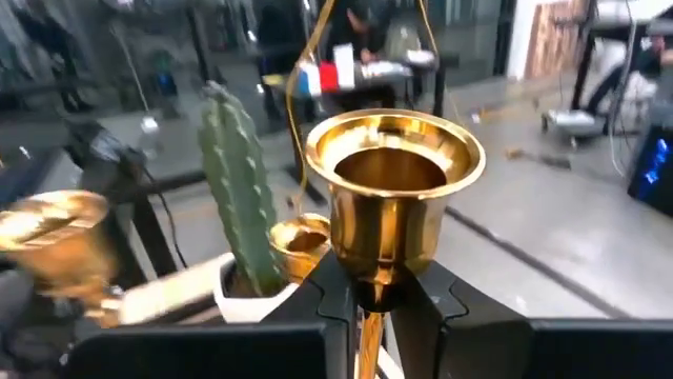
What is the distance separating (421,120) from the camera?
9.0 cm

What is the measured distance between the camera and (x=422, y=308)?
0.068 metres

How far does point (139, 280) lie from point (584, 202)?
108.09 inches

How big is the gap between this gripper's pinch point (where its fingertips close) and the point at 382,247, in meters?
0.040

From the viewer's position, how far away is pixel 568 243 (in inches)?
80.73

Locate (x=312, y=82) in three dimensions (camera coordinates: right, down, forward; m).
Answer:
(-0.206, -0.713, 2.230)

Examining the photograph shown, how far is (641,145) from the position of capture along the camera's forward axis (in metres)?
2.460

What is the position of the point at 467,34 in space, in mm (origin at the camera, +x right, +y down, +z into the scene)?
(1716, -2193, 4723)

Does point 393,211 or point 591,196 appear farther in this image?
point 591,196

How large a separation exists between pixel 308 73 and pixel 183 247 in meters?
1.436

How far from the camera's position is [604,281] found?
177.0cm

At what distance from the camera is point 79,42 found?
9.181ft

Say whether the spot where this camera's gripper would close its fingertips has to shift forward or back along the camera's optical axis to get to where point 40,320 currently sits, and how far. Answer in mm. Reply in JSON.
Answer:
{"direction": "forward", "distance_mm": 307}

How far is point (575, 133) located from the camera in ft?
10.891

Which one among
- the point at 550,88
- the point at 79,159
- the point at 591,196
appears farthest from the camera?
the point at 550,88

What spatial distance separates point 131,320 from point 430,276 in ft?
2.149

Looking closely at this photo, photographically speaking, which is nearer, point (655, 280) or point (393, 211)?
point (393, 211)

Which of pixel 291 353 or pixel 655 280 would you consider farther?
pixel 655 280

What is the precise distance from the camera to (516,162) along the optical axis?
10.010 ft

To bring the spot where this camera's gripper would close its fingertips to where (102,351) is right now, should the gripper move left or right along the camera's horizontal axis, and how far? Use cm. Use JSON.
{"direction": "left", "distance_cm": 3.5}

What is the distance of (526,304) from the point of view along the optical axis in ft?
5.469

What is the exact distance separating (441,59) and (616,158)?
5.819ft

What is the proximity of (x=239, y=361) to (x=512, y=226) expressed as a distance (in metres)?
2.477

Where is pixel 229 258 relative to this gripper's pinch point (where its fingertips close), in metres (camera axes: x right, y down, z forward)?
(-0.174, 0.077, 0.375)

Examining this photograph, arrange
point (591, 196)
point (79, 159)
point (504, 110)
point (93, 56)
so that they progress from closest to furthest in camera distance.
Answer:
point (79, 159), point (591, 196), point (93, 56), point (504, 110)

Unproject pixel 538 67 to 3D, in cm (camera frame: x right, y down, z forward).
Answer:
(286.3, -181.9, 497.4)

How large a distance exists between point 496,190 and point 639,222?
0.891m
